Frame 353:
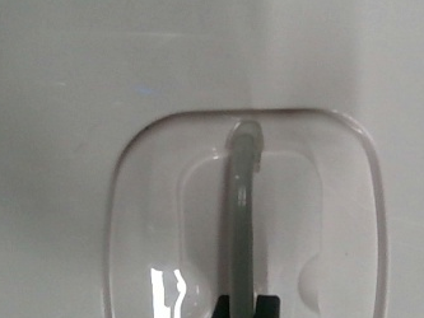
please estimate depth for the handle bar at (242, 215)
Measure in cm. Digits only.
14.2
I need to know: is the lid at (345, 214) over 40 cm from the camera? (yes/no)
no
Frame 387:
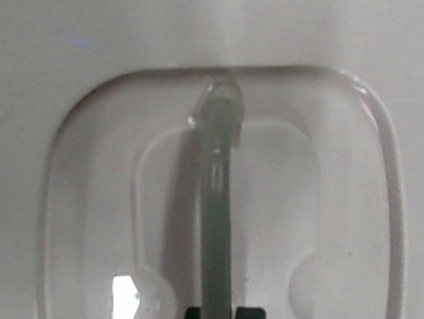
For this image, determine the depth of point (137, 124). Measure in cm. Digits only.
20.6
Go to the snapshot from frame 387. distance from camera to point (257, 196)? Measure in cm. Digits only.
21.2
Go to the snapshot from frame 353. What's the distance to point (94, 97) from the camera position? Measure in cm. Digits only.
15.9
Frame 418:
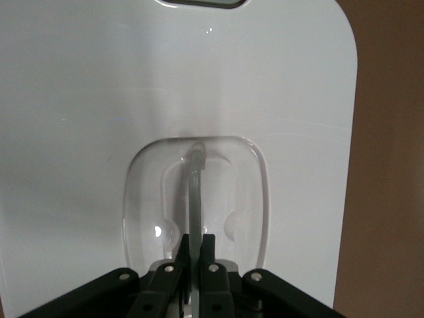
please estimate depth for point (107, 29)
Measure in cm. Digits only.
13.6
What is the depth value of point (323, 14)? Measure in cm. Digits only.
16.4
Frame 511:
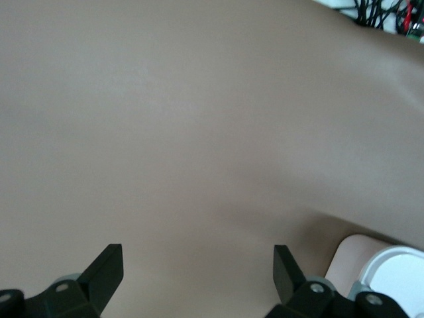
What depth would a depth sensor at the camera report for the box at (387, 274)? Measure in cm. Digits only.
42.9
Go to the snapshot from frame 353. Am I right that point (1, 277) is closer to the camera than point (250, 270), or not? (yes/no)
no
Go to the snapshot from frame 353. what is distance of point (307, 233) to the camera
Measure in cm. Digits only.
16.4
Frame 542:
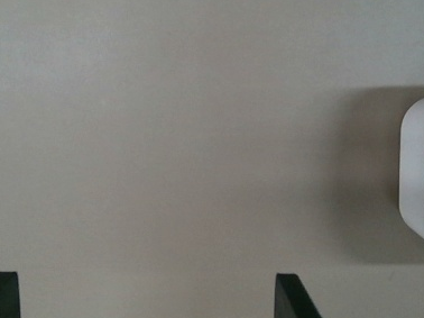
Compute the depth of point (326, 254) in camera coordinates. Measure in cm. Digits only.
66.8
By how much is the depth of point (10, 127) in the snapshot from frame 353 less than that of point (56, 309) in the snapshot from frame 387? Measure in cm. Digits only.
5.3
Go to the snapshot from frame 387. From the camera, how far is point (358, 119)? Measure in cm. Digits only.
22.0
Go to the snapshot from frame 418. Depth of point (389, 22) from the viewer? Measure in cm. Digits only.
35.2
